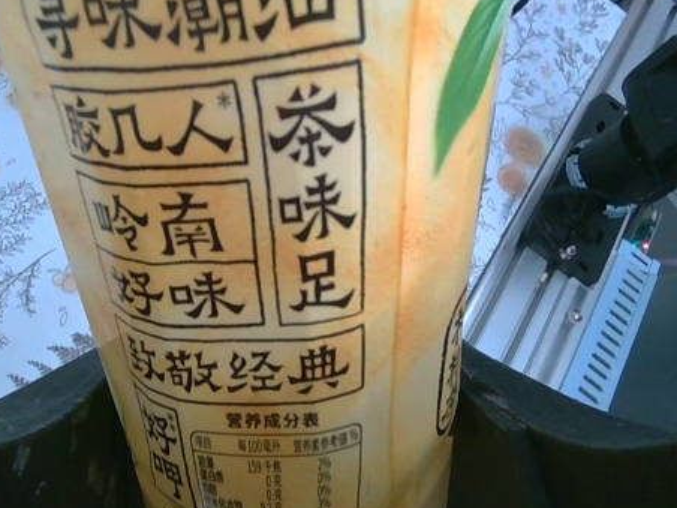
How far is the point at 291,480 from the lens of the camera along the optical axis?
0.276 feet

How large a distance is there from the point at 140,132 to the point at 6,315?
323 millimetres

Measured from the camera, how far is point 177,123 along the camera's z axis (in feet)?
0.193

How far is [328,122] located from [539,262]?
0.451 m

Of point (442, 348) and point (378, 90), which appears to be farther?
point (442, 348)

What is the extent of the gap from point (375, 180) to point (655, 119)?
419 mm

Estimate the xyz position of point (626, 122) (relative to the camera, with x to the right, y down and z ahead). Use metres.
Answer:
(0.217, -0.100, 0.459)

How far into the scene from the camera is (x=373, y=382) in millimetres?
80

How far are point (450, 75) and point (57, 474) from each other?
67 mm

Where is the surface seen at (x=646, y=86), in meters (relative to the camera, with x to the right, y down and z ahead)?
(0.213, -0.117, 0.422)

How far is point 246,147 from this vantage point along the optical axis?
6.0 cm

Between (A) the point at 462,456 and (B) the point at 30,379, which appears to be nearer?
(A) the point at 462,456

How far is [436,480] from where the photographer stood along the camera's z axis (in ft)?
0.324

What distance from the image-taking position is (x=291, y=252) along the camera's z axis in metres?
0.067

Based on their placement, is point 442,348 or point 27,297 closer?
point 442,348

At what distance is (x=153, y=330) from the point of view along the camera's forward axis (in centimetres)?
7.3

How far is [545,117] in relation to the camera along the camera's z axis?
1.786ft

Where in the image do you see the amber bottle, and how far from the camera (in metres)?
[265,212], 0.064 metres
